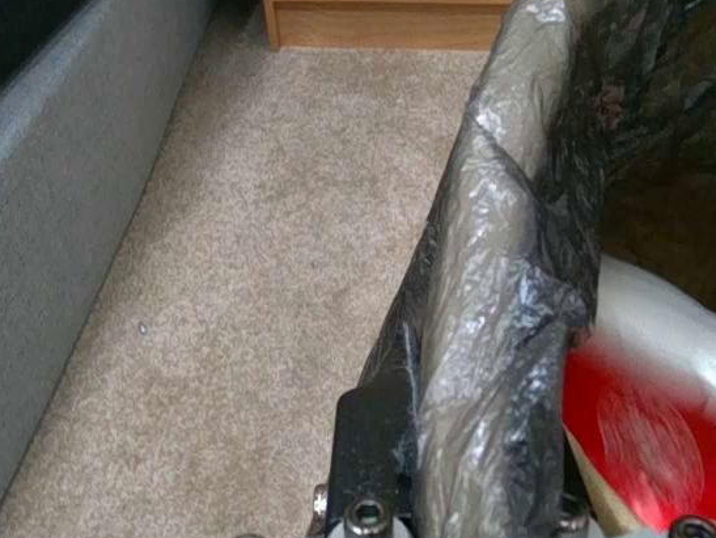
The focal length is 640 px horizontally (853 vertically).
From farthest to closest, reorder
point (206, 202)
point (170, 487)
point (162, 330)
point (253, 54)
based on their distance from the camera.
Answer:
1. point (253, 54)
2. point (206, 202)
3. point (162, 330)
4. point (170, 487)

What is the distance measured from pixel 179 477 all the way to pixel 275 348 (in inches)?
4.79

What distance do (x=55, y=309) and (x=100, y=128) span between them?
0.463ft

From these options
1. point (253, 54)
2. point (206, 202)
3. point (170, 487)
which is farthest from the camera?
point (253, 54)

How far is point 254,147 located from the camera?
0.776m

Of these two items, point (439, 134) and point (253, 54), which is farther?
point (253, 54)

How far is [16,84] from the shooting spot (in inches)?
20.83

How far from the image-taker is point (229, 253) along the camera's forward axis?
2.177 feet

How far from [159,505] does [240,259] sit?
0.221 meters

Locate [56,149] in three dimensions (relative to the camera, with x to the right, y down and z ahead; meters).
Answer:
(-0.255, -0.075, 0.556)

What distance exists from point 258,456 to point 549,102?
16.46 inches

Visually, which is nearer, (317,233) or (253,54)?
(317,233)

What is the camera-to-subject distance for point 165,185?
0.740 meters

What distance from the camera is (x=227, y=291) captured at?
0.629 metres

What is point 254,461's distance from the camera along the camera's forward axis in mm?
511

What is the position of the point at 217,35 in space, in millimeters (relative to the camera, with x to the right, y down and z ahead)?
(-196, -244, 922)

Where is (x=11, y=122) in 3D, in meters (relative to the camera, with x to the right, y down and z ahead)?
(-0.267, -0.084, 0.507)

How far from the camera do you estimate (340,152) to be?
2.496 feet

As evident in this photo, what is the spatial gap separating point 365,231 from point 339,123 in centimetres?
16.5

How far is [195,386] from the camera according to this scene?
0.561 m

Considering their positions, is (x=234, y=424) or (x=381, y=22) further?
(x=381, y=22)

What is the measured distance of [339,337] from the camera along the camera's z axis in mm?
585

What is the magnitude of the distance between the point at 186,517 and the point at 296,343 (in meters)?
0.154
